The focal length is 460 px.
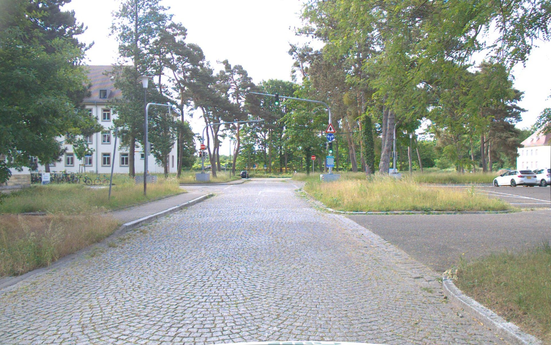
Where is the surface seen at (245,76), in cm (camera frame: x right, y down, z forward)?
(-595, -1511, 7920)

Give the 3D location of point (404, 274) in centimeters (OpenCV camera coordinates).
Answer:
(192, 154, 712)

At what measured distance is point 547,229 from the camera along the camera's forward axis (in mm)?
11409

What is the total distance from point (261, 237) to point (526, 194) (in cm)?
1923

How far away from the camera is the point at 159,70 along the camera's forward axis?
54.0m

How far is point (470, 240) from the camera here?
9960 mm

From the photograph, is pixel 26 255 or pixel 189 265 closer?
pixel 189 265

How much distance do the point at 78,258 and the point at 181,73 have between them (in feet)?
151

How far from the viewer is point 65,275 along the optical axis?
719cm

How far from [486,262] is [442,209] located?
10.6 m

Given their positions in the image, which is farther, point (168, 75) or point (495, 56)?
point (168, 75)

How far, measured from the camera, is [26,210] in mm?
14593

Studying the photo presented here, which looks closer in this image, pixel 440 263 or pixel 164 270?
pixel 164 270

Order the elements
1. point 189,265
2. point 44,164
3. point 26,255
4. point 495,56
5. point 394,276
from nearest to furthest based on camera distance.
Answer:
point 495,56 < point 394,276 < point 189,265 < point 26,255 < point 44,164

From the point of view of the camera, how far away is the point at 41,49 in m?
10.9

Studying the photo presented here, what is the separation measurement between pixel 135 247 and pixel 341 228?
5.44 metres

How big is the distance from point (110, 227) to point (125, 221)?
71.7 inches

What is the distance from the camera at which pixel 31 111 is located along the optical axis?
30.3ft

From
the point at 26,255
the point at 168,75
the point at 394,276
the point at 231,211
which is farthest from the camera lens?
the point at 168,75

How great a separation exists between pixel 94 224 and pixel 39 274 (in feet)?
10.5

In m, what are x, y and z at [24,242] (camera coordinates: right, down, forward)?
(-4.50, 1.23, 8.15)

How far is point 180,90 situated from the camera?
5898 centimetres

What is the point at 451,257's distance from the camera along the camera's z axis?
8.31 meters
